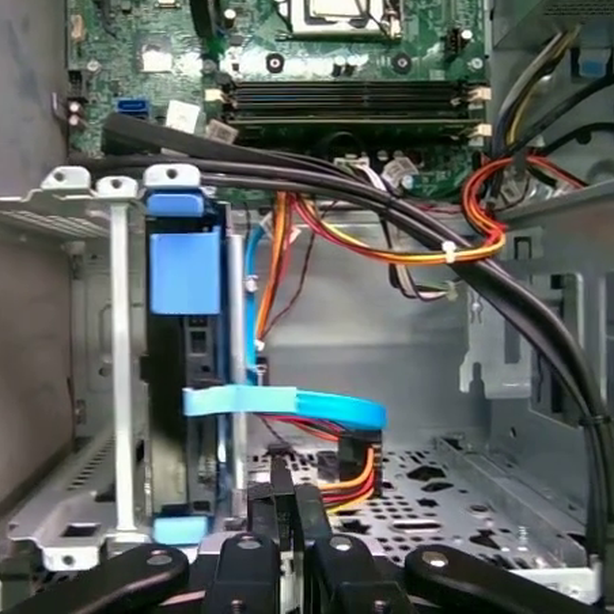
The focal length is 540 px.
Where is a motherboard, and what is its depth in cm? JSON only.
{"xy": [332, 60], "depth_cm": 31.6}
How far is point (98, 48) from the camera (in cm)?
31.2
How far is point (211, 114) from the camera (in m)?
0.299
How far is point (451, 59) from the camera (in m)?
0.313
